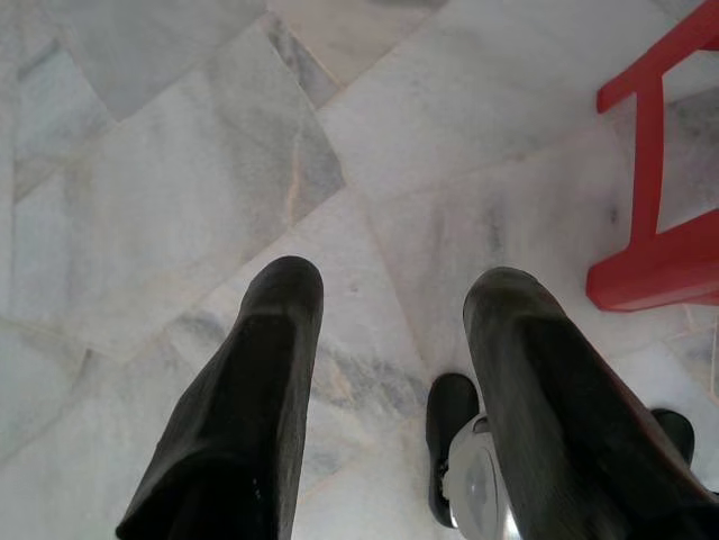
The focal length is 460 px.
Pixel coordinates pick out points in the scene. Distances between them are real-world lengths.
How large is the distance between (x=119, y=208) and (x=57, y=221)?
0.371 ft

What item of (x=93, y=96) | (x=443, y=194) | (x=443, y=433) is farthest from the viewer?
(x=93, y=96)

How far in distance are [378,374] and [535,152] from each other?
0.404 m

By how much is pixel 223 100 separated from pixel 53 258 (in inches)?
15.09

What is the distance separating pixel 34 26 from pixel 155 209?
17.76 inches

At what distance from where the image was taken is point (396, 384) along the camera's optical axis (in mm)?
661

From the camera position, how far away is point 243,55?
2.480 ft

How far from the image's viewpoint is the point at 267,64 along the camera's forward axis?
2.455ft

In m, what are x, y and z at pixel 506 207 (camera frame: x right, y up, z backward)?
(0.208, 0.097, -0.677)

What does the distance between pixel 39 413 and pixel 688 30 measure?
102.5 centimetres

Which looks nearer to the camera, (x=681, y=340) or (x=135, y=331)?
(x=681, y=340)

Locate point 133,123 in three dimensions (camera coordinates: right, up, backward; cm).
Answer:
(-39.5, 25.5, -76.9)

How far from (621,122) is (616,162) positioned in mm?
63

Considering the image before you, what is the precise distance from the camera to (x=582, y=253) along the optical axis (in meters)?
0.658

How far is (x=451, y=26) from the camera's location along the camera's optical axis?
72.5cm

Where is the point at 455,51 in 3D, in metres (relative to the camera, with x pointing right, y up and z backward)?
(0.142, 0.351, -0.718)

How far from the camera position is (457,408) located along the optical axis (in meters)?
0.625

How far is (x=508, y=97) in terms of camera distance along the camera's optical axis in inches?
27.53

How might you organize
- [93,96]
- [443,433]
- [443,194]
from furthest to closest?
[93,96] → [443,194] → [443,433]

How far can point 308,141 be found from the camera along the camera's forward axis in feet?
2.371

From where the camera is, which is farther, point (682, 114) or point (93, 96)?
point (93, 96)

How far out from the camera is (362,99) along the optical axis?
722 mm

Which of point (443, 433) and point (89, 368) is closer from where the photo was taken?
point (443, 433)
